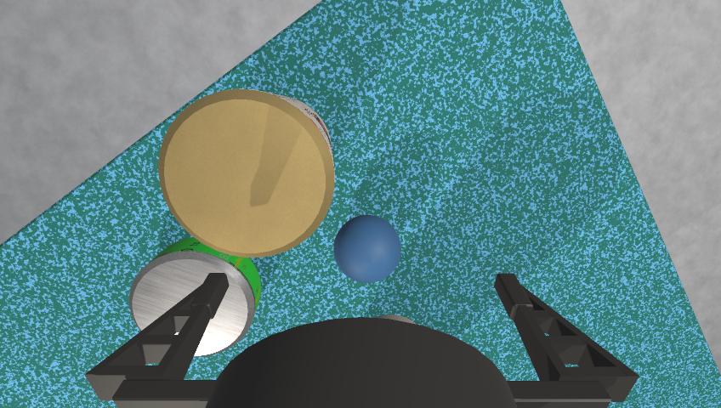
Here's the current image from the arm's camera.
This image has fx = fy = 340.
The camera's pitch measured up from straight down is 17°.
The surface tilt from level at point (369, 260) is 6°.
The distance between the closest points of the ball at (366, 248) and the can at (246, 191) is 31 mm.
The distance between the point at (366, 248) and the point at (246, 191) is 102 mm.
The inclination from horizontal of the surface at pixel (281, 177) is 0°.
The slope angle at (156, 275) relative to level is 0°.
